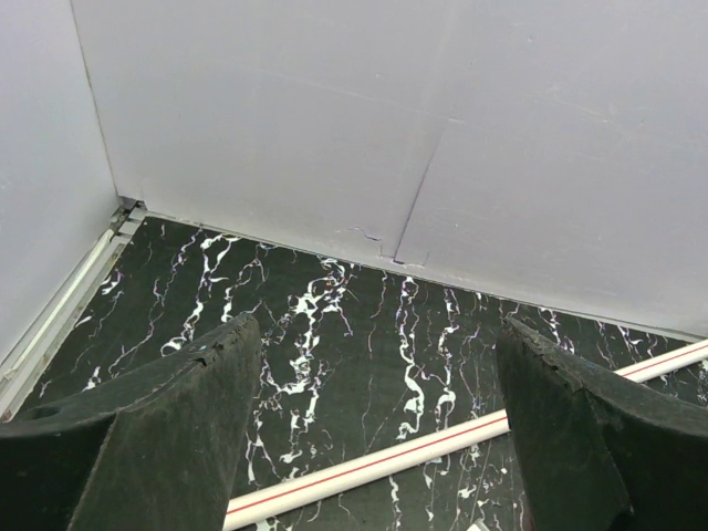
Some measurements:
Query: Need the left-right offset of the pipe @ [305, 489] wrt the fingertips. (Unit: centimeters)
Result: Looks like 7 centimeters left.
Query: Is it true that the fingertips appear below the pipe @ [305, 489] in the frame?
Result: No.
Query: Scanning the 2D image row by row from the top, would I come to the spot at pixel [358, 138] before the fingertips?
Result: Yes.
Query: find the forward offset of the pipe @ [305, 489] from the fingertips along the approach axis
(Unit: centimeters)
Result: 5 centimeters ahead.
